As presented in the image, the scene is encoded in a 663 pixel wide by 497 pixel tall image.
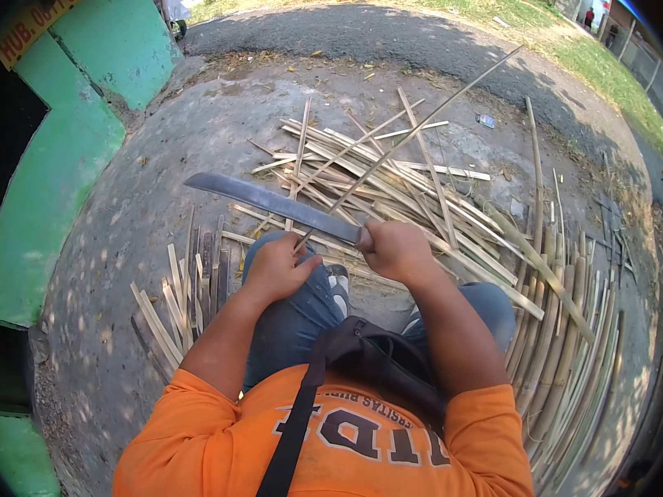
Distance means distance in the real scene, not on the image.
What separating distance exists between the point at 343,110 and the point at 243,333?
1.13 m

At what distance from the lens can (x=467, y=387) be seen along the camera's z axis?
0.962ft

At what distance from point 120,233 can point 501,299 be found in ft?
4.65

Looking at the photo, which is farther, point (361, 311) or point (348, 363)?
point (361, 311)

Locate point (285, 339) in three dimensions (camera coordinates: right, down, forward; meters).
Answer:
(-0.079, 0.156, 0.413)

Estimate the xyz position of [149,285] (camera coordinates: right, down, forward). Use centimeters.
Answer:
(-71.5, 14.3, 80.8)

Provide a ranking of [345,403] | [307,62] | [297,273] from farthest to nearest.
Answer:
[307,62] → [297,273] → [345,403]

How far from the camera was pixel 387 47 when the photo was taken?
3.928 ft

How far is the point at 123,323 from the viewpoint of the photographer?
753 mm

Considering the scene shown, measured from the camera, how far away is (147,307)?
2.404ft

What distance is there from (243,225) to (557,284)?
1.20 m

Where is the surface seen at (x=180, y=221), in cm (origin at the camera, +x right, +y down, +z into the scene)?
(-62.0, -11.3, 91.9)

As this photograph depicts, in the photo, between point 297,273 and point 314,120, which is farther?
point 314,120

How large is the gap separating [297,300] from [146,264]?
803 millimetres

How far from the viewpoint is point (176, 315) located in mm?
766

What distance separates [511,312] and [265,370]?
0.47 metres

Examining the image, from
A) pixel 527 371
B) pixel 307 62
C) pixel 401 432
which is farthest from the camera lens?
pixel 307 62

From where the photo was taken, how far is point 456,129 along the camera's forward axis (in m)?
1.03

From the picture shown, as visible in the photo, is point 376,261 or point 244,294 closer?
point 244,294

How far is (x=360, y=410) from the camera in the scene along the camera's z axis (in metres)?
0.28

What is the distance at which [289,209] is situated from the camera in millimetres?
373

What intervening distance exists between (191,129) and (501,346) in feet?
5.09

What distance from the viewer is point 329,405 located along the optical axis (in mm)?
285
